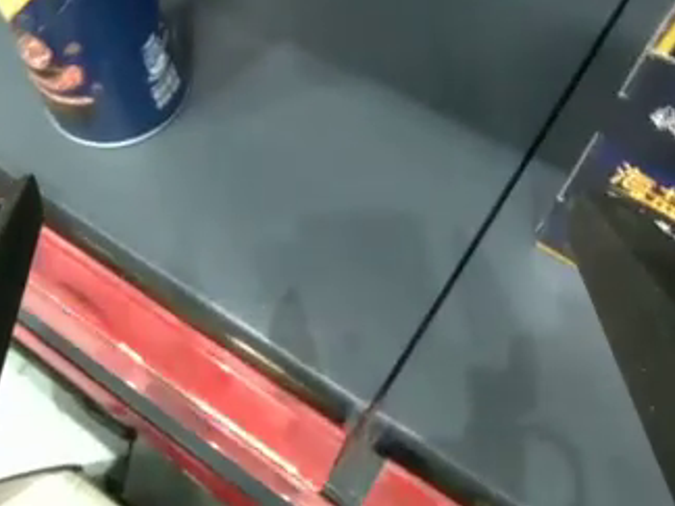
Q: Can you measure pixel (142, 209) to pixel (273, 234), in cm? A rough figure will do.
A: About 6 cm apart.
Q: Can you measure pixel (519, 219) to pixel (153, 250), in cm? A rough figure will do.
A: About 15 cm apart.
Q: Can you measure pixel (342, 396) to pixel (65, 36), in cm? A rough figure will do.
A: About 16 cm apart.
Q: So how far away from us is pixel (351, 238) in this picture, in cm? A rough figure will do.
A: Roughly 27 cm.
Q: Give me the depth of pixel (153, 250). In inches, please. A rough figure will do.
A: Its depth is about 11 in.
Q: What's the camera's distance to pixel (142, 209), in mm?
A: I'd estimate 277 mm.
